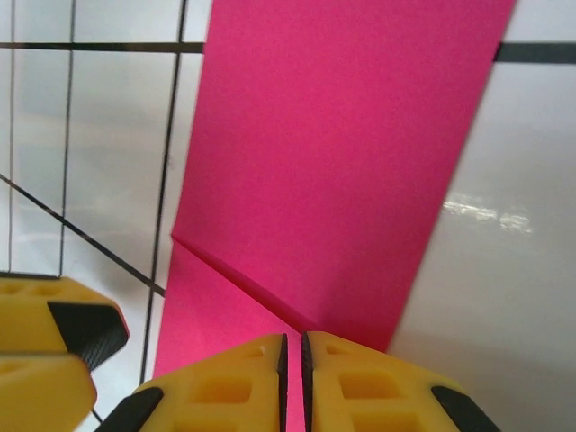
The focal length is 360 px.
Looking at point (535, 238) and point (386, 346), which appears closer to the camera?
point (535, 238)

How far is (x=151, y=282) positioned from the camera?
0.159 meters

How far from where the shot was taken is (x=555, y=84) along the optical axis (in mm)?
67

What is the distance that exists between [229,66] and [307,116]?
0.126 ft

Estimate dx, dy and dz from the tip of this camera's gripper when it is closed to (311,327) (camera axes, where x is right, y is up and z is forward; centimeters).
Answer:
(0.5, 0.2, 1.3)

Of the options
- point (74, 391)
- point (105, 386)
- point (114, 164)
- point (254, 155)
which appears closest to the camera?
point (74, 391)

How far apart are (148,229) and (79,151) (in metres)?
0.077

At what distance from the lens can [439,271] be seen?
83 millimetres

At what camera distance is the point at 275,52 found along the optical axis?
108 mm

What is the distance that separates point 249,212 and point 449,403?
79 millimetres

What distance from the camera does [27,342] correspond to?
11.6cm

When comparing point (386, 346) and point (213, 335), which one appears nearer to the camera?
point (386, 346)

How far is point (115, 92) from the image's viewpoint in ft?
0.548

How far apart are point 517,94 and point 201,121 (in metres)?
0.099

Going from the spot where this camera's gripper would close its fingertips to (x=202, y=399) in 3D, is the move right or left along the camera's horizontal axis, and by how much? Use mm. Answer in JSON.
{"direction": "left", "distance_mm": 19}

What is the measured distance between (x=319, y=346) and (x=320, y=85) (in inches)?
2.71

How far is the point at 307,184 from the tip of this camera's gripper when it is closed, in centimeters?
4.6

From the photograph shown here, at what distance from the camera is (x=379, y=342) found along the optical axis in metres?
0.093

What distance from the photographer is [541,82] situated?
0.069 metres

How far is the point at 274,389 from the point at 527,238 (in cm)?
5.9

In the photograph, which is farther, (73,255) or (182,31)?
(73,255)

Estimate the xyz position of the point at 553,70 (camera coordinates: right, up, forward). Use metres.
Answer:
(0.051, 0.029, 0.068)

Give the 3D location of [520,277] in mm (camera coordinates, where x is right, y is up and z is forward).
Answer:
(48, -12, 73)

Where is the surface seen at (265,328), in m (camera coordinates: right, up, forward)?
(-0.008, -0.036, 0.118)

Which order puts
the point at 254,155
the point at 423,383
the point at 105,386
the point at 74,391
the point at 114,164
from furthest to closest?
the point at 105,386
the point at 114,164
the point at 254,155
the point at 74,391
the point at 423,383

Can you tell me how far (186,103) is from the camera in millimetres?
135

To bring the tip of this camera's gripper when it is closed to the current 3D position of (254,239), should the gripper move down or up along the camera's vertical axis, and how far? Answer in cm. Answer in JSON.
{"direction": "up", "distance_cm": 2.8}
